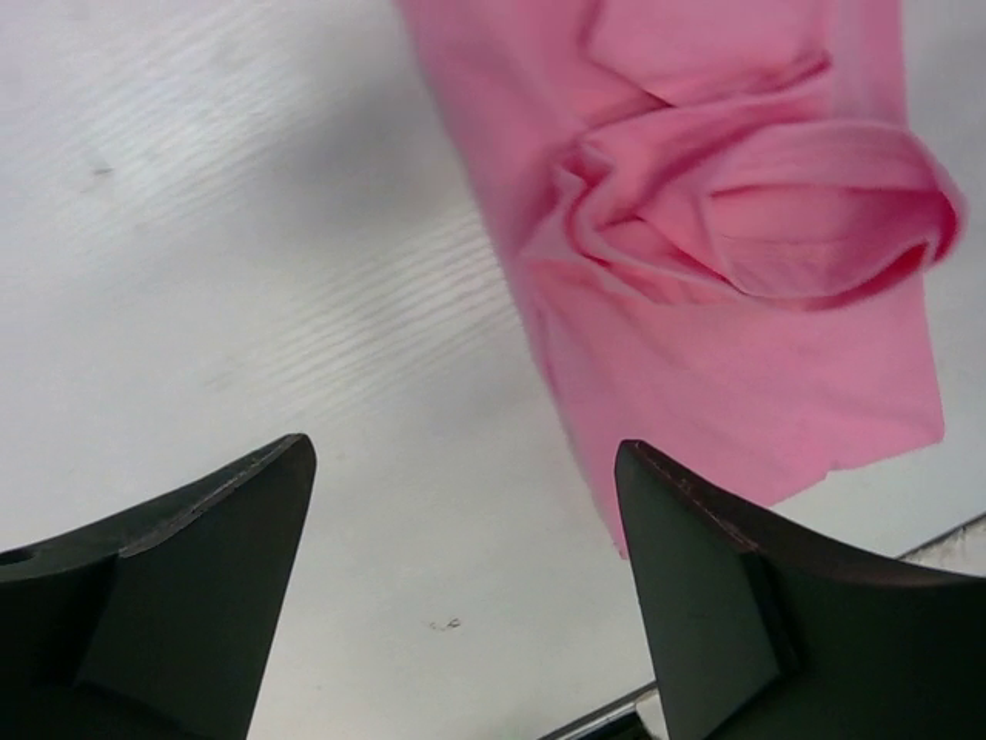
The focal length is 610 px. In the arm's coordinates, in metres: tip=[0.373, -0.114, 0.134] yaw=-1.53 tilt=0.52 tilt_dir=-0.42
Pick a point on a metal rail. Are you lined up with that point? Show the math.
Metal rail: pixel (925, 543)
Where the gripper would land: (408, 311)
Offset right in the picture: about 0.337 m
Offset up in the picture: about -0.186 m
Picture right, in the arm's axes = (cos(yaw), sin(yaw)) = (cos(-1.53), sin(-1.53)) = (0.041, -0.999)
Picture up, in the arm's axes = (-sin(yaw), cos(yaw)) = (0.999, 0.041)
Move = offset right * picture right + offset up * picture up = 0.337 * (0.041, -0.999) + (-0.186) * (0.999, 0.041) = (-0.172, -0.344) m
New position = tip + move = (0.373, -0.114) + (-0.172, -0.344) = (0.201, -0.458) m
Distance to move = sqrt((-0.172)^2 + (-0.344)^2) = 0.385 m
Lined up (within 0.02 m)? 0.385 >= 0.02, so no
